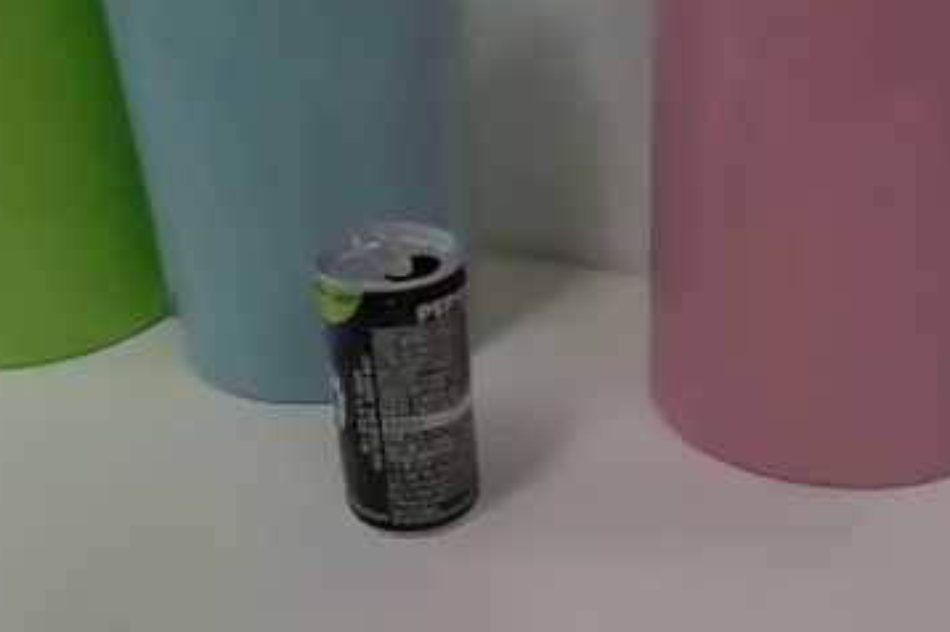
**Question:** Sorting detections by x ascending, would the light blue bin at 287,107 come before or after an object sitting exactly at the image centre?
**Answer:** Before

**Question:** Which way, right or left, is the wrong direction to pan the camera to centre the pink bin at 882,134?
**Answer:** Left

